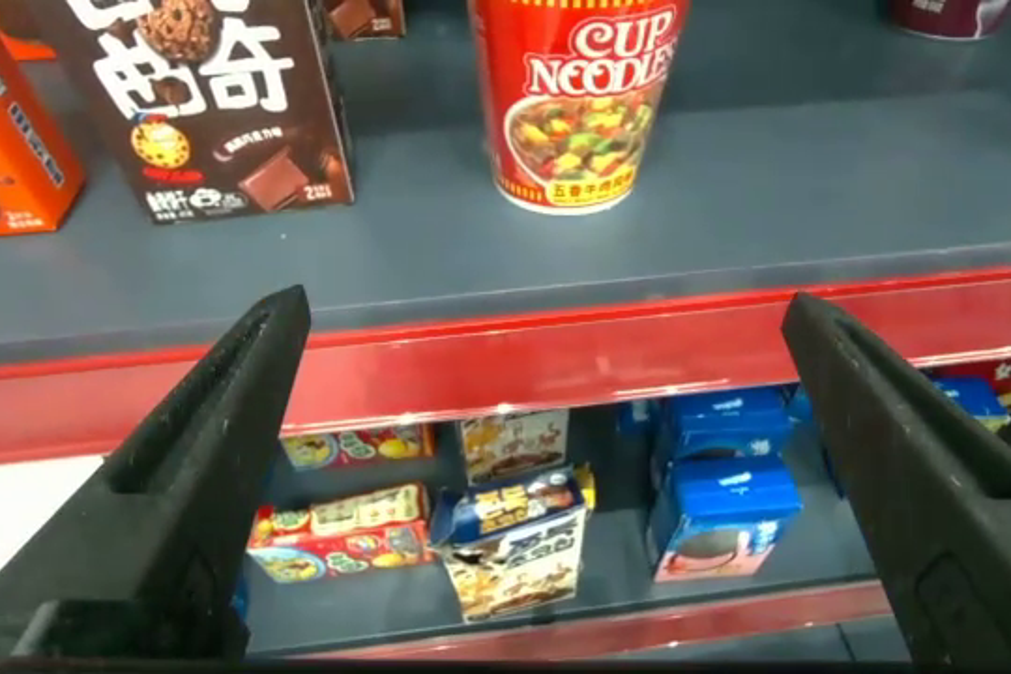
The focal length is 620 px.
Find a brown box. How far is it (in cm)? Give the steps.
Position in the image: (195, 72)
Opposite edges: (92, 113), (334, 86)
Span in the image = sqrt((334 - 92)^2 + (113 - 86)^2) = 244 px
Real span: about 9.0 cm
Distance from the camera = focal length * real span / span in the image = 620 * 9.0 / 244 = 22.9 cm
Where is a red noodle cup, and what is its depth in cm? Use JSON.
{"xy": [575, 55], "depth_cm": 20.5}
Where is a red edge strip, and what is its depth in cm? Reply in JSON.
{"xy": [620, 352], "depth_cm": 22.7}
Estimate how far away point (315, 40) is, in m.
0.220
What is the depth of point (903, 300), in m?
0.227
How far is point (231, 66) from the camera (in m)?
0.221
